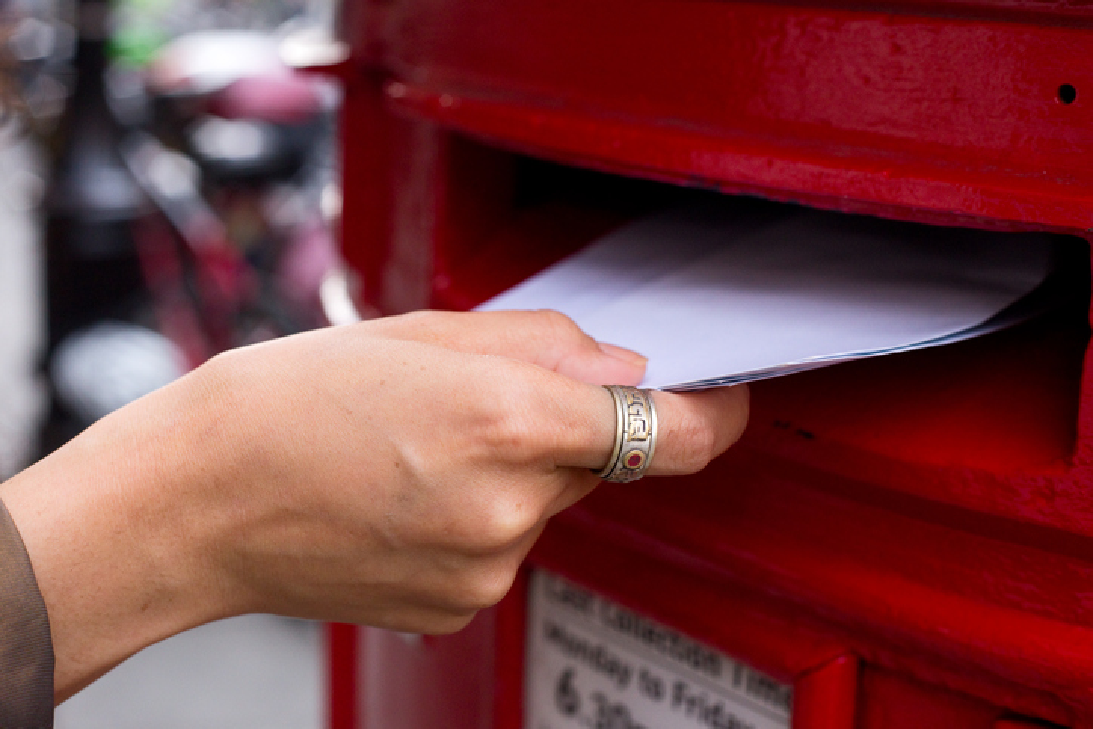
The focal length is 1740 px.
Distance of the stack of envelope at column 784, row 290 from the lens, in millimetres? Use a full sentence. Measured from the camera, the stack of envelope at column 784, row 290 is 413 mm away.
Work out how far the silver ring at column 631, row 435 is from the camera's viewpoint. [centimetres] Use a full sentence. From the viewpoint of this photo, the silver ring at column 631, row 435 is 36.8 cm away.
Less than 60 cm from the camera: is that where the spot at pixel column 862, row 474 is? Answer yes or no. yes
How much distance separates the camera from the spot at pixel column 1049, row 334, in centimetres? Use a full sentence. The estimated depth of the spot at pixel column 1049, row 334 from the camera is 42.0 cm.
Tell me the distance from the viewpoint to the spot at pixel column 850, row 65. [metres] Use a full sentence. Looking through the camera, the spot at pixel column 850, row 65 is about 0.366 m away.
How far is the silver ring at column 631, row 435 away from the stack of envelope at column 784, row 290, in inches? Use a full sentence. The Euclidean distance from the silver ring at column 631, row 435 to the stack of envelope at column 784, row 290 measures 2.7 in.
